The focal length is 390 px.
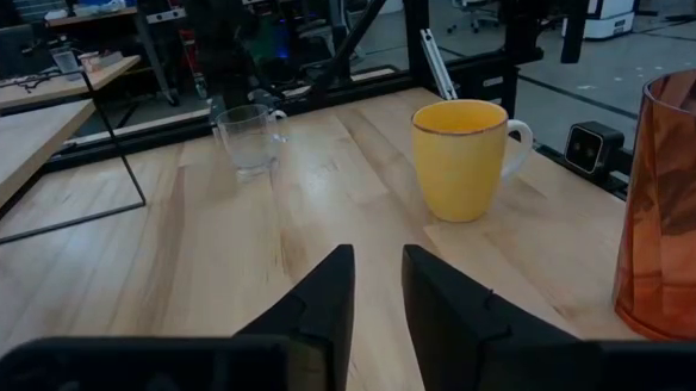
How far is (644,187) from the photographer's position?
224 millimetres

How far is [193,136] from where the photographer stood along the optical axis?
0.731 metres

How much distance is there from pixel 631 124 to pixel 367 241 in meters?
2.791

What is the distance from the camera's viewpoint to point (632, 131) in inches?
93.44

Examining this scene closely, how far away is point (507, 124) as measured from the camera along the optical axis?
0.346 m

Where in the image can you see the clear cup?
(249, 136)

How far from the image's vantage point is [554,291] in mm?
302

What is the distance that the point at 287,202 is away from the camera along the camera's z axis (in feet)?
1.569

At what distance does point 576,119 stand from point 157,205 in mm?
2794

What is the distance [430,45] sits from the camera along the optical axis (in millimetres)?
747

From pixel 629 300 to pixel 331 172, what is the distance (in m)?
0.362

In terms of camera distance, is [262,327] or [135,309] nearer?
[262,327]

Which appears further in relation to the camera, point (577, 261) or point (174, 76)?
point (174, 76)

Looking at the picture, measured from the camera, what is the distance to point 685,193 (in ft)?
0.669

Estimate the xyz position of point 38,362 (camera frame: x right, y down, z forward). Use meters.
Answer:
(-0.027, 0.015, 0.033)

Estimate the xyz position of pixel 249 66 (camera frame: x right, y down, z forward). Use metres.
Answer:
(-0.173, -0.227, 0.681)

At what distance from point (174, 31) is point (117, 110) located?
4289mm

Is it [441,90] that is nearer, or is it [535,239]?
[535,239]
